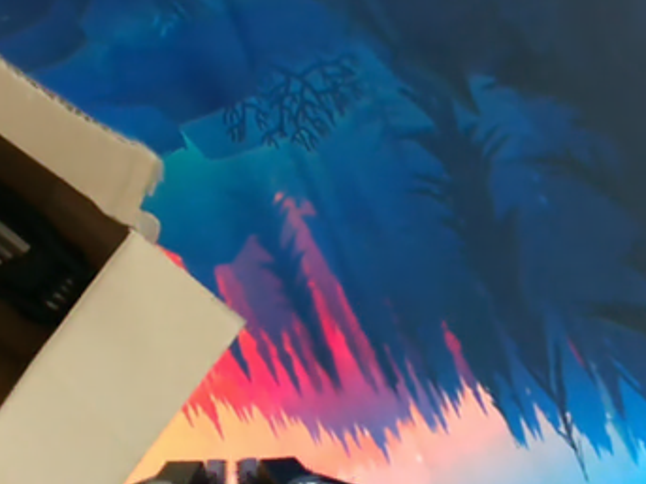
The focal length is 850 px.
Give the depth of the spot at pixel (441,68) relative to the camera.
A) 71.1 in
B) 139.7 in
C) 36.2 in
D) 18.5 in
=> D) 18.5 in
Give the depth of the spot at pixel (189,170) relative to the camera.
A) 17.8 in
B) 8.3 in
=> A) 17.8 in
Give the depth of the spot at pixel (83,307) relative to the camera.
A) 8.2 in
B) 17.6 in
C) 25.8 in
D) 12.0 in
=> D) 12.0 in
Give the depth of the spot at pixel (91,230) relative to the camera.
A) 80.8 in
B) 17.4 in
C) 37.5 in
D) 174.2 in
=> B) 17.4 in
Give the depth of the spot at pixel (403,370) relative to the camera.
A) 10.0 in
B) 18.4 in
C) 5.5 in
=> B) 18.4 in
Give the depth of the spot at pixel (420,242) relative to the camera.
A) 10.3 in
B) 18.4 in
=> B) 18.4 in
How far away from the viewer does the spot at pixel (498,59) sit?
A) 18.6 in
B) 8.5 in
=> A) 18.6 in
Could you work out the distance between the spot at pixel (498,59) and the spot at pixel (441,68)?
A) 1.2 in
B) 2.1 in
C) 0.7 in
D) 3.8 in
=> A) 1.2 in
